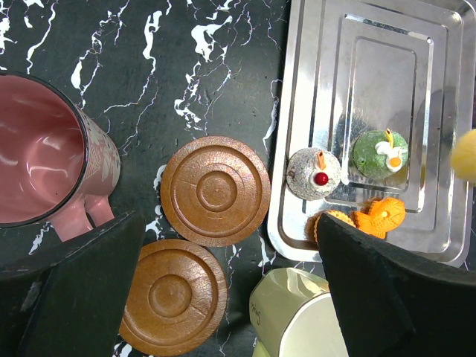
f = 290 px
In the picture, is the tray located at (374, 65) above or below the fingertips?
Above.
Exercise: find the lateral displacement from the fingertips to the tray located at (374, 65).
0.168 m to the right.
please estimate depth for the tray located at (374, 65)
0.342 m.
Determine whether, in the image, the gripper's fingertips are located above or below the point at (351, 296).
Above.
